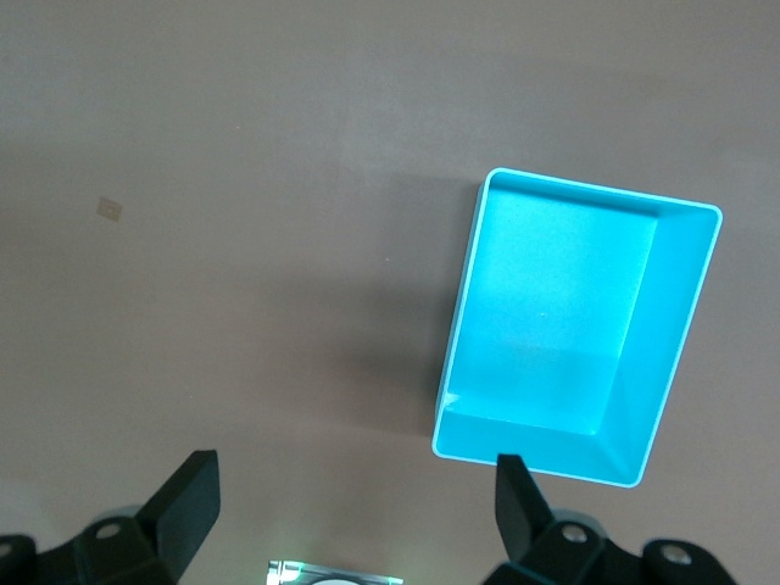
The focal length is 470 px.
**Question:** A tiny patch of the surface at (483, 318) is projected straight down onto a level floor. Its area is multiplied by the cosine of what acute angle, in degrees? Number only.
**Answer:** 0

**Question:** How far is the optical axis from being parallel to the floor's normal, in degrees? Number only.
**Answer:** 12

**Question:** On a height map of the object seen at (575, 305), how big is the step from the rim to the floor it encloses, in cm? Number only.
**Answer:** 9.6

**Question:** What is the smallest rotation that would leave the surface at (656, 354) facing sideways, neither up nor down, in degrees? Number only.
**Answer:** 2

